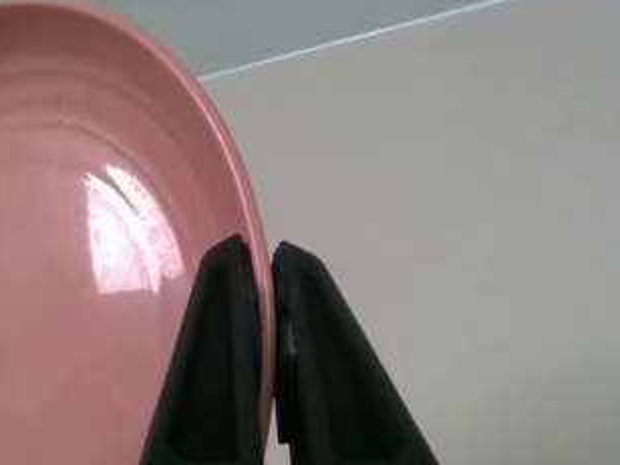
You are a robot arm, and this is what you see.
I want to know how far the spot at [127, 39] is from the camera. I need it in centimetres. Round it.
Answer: 13 cm or so.
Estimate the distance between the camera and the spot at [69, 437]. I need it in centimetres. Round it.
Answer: The camera is 14 cm from the spot at [69, 437].
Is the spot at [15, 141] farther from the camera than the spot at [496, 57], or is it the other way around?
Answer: The spot at [496, 57], I'd say.
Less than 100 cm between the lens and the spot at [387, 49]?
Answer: yes
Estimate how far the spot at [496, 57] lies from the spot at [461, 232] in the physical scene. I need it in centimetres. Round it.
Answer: About 19 cm, straight-line.
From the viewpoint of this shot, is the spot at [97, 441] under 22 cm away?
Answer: yes
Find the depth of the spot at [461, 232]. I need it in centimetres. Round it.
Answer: The camera is 42 cm from the spot at [461, 232].
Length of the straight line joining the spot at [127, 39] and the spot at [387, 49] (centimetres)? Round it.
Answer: Roughly 51 cm in a straight line.
